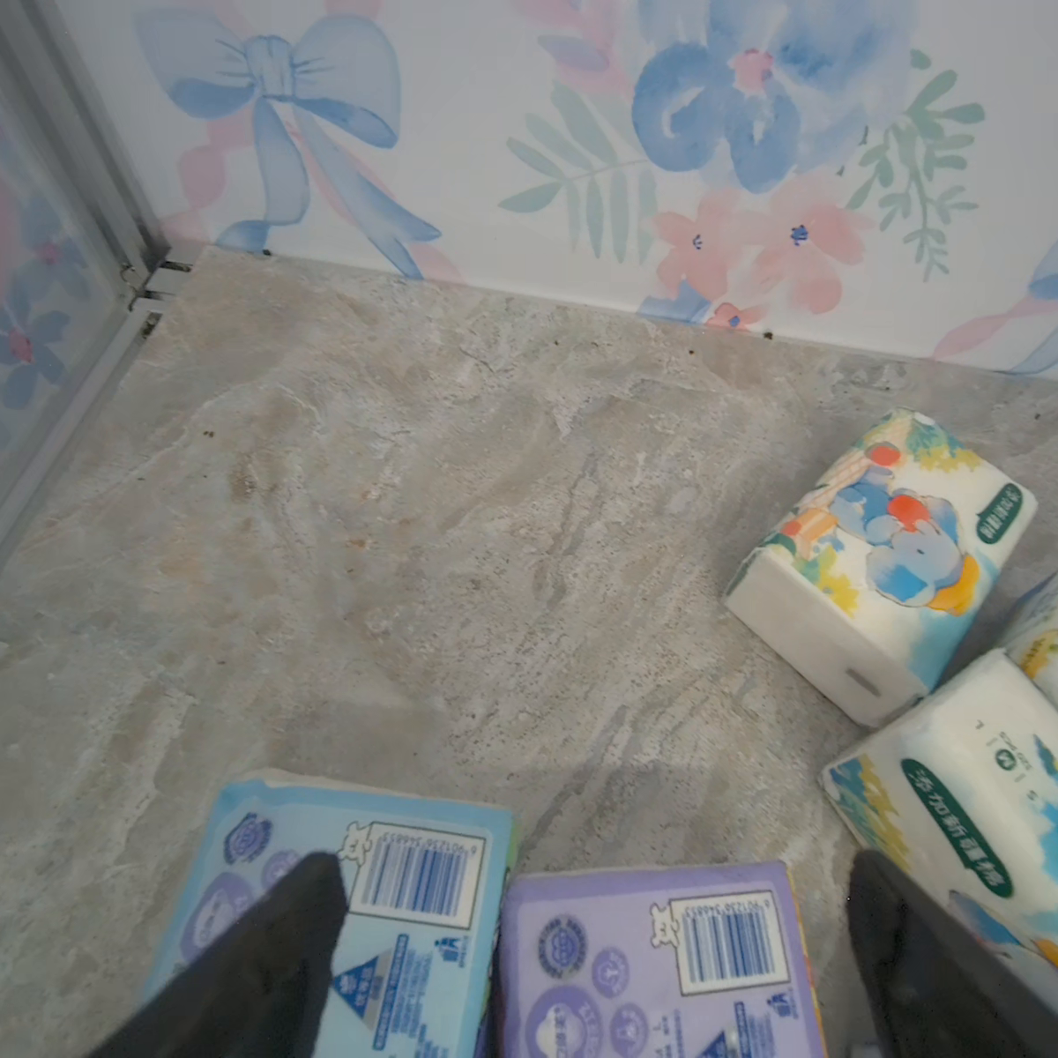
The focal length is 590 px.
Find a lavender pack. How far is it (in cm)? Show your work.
Pixel: (652, 961)
Endpoints: (502, 966), (808, 959)
Span in the image = √((808 − 502)² + (966 − 959)²) = 306 px
Physical span ≈ 9.7 cm
Distance = focal length × physical span / span in the image = 590 × 9.7 / 306 = 18.7 cm
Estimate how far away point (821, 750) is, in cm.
28.0
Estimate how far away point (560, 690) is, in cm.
27.7
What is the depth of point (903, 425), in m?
0.317
